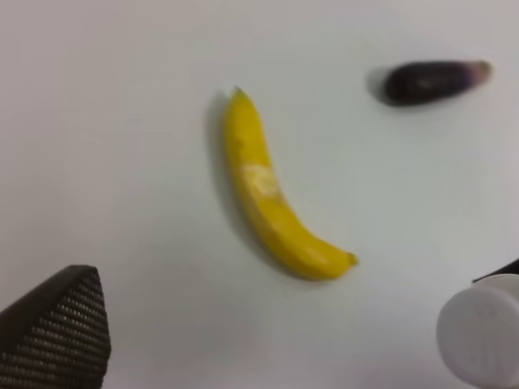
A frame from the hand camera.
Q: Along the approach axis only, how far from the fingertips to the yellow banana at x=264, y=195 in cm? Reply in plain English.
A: The approach depth from the fingertips to the yellow banana at x=264, y=195 is about 33.9 cm.
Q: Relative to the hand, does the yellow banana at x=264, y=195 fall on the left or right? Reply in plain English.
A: With the gripper as reference, the yellow banana at x=264, y=195 sits to the left.
